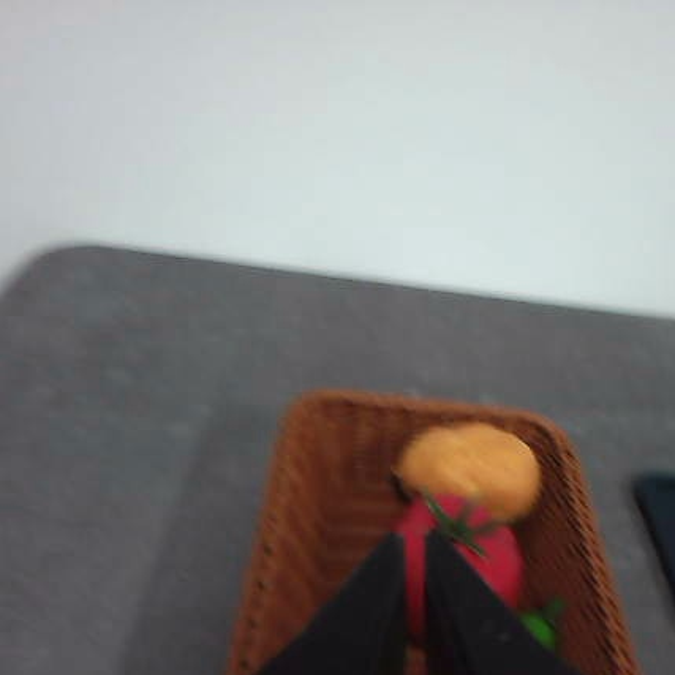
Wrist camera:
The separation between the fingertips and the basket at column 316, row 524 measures thirteen inches.
